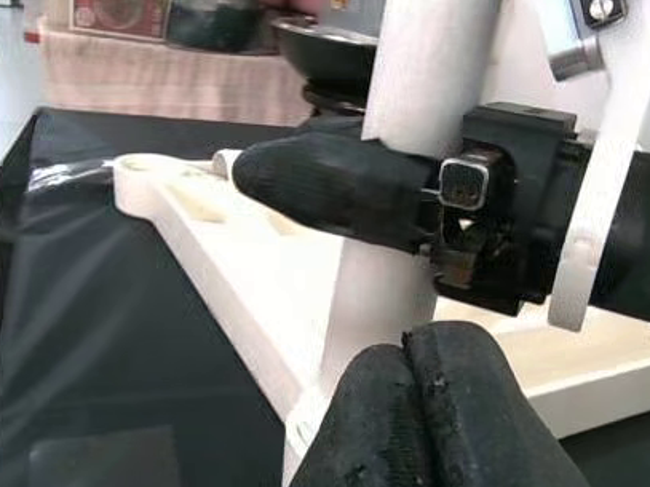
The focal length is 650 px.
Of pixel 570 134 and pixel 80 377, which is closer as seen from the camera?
pixel 570 134

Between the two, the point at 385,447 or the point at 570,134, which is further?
the point at 570,134

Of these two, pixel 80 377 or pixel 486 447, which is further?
pixel 80 377

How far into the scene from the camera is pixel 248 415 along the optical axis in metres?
0.282

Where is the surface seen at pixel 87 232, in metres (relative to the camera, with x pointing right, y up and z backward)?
(-0.153, 0.006, -0.429)

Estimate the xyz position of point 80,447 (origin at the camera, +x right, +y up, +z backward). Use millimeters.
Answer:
(-95, -80, -252)

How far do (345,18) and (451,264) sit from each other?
94.9 centimetres

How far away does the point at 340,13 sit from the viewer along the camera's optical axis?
3.479 feet

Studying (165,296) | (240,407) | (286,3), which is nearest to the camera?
(240,407)

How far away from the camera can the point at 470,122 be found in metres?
0.169

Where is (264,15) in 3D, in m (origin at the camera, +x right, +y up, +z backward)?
(-0.107, 0.407, -1.202)

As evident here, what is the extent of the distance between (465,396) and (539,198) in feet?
0.327

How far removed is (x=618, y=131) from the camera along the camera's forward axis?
0.480 ft

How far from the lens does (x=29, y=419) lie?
26.5 cm

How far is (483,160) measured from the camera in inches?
6.20

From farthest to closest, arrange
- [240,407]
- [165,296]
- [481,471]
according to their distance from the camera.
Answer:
1. [165,296]
2. [240,407]
3. [481,471]

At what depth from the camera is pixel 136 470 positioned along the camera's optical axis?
24.5 centimetres

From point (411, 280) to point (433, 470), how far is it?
0.123m

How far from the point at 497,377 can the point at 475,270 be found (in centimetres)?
9.5

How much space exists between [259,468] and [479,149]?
0.157m

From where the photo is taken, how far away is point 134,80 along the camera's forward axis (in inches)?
43.66

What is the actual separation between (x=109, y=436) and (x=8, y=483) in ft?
0.129

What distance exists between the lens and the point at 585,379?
27.2cm
